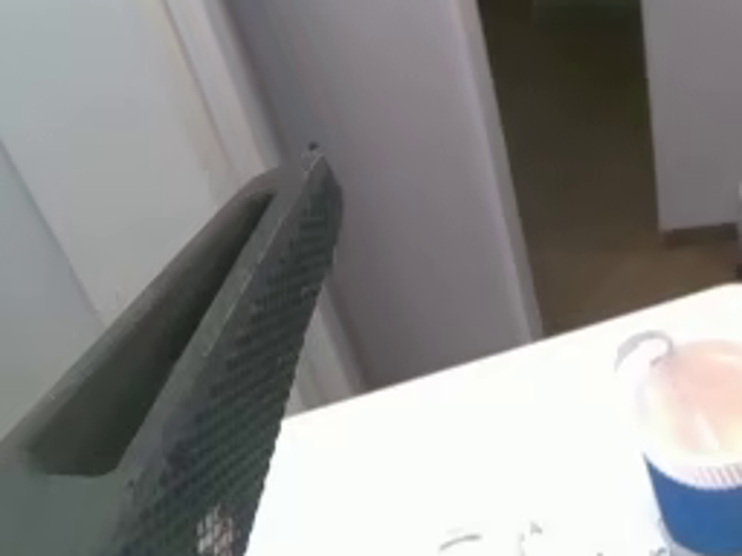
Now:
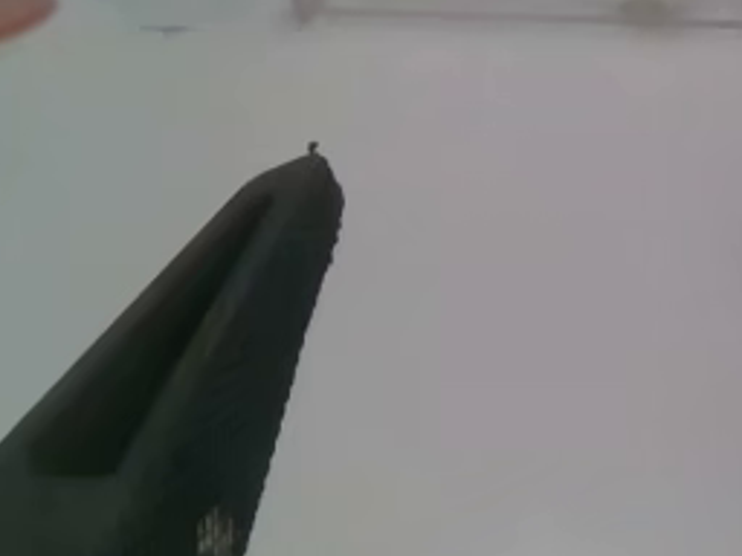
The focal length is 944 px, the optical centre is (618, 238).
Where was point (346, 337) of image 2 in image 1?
out of view
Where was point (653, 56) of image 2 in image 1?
out of view
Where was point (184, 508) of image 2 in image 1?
on the gripper
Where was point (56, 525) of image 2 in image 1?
on the gripper
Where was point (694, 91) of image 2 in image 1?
out of view
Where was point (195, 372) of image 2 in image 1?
on the gripper
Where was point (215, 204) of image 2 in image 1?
out of view
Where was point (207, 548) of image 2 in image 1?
on the gripper
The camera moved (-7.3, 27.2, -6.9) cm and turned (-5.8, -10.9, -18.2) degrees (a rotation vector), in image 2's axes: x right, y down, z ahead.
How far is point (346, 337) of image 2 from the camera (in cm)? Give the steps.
Match in image 1: out of view, so can't triangulate
Depth by eye: about 32.1 cm
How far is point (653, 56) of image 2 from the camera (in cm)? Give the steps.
Match in image 1: out of view, so can't triangulate
Depth by eye: about 45.7 cm
